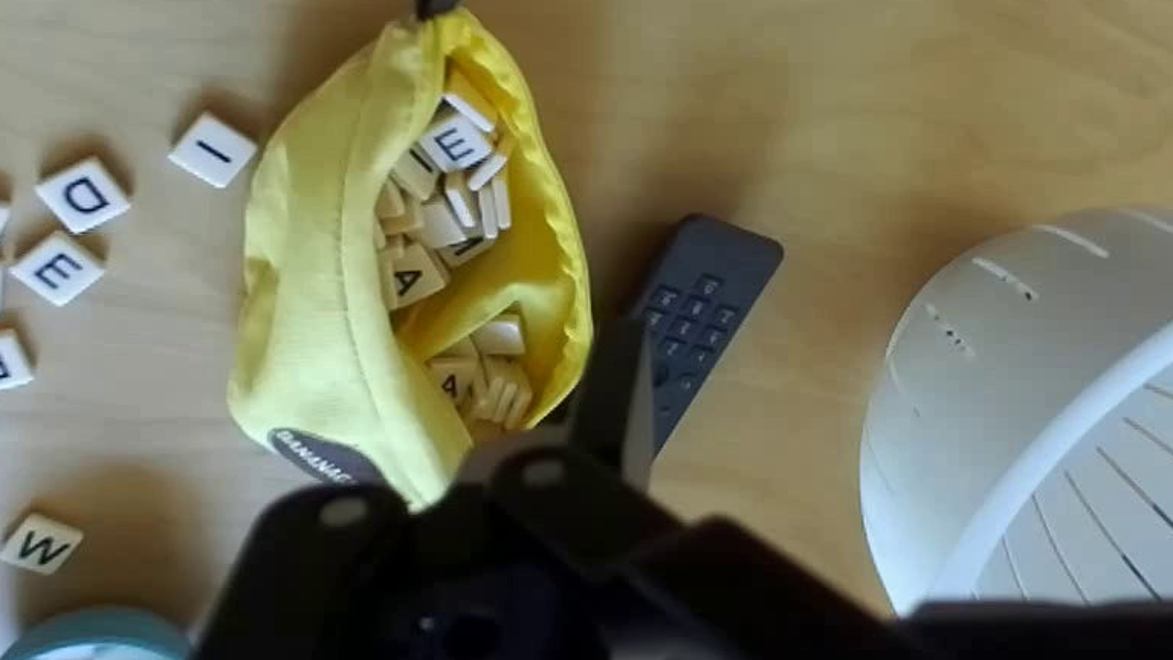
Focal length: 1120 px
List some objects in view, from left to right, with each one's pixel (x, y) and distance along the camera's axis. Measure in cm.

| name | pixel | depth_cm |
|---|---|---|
| white letter tile | [57, 269] | 34.7 |
| white letter tile | [83, 196] | 34.0 |
| white letter tile | [213, 152] | 34.8 |
| white letter tile | [414, 275] | 37.7 |
| white letter tile | [454, 142] | 35.8 |
| white letter tile | [462, 95] | 34.7 |
| black remote control | [710, 272] | 41.0 |

